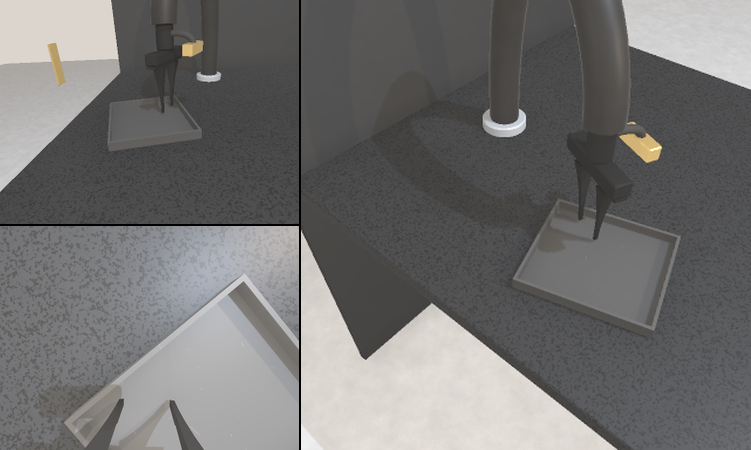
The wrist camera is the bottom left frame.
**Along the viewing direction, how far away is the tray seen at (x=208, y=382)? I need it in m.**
0.149 metres from the camera.

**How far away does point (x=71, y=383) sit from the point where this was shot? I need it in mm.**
Around 151 millimetres.

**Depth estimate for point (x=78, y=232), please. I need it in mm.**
Around 148 millimetres.

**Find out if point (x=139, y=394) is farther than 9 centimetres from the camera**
yes

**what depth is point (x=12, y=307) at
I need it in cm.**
Close to 14.9 centimetres.

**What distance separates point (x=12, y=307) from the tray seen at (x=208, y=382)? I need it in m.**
About 0.213 metres apart.

